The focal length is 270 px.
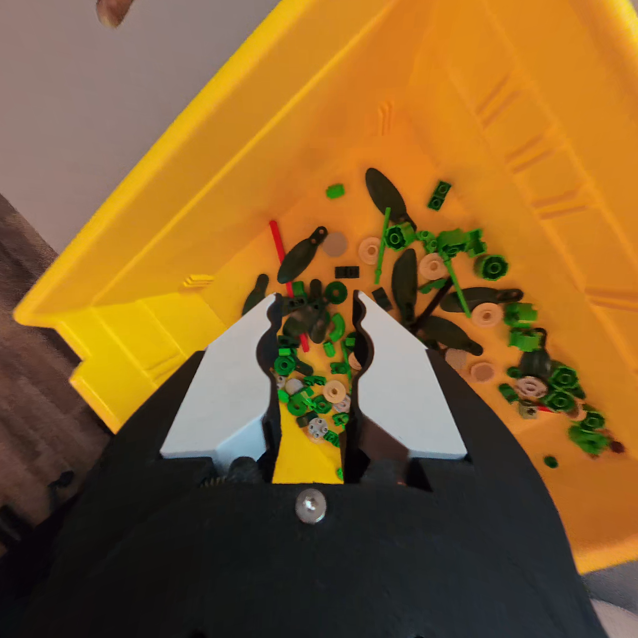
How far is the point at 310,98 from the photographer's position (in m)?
0.104

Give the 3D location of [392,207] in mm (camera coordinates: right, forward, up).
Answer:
(46, 167, 70)

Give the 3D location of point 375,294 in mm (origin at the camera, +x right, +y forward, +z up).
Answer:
(38, 181, 17)

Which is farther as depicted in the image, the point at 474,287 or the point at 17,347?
the point at 17,347

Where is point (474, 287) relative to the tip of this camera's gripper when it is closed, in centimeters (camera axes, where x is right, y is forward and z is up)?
(10.1, 2.0, 0.6)

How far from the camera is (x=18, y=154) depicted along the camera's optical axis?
0.206m

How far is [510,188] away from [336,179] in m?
0.096

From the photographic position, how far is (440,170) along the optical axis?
0.161m

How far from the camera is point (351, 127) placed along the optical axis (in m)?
0.141

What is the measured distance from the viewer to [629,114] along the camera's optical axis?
0.233 ft

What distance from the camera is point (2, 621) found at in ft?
2.712

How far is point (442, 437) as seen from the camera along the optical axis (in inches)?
2.59

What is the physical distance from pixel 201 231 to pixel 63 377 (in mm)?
1539

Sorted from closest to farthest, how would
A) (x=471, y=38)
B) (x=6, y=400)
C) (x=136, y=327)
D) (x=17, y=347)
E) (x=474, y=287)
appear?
(x=471, y=38)
(x=136, y=327)
(x=474, y=287)
(x=17, y=347)
(x=6, y=400)

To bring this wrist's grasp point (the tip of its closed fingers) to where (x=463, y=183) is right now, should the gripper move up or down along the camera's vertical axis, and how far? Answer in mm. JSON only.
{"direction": "up", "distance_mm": 62}

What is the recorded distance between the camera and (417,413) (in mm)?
72

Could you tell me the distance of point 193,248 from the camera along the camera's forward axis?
0.490ft

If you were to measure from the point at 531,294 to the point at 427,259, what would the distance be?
0.209ft

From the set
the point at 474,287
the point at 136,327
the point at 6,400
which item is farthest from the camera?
the point at 6,400

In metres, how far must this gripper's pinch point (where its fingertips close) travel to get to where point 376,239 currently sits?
0.057

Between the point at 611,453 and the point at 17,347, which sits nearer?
the point at 611,453

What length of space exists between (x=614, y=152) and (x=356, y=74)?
0.301 feet

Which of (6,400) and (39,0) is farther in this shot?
(6,400)

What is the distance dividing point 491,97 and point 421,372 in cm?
10.8

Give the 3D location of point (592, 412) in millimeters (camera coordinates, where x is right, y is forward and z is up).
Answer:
(173, 169, -59)

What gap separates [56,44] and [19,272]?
1397 millimetres

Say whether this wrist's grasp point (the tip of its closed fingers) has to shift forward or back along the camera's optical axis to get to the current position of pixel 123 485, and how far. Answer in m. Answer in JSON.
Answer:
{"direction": "back", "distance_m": 0.096}
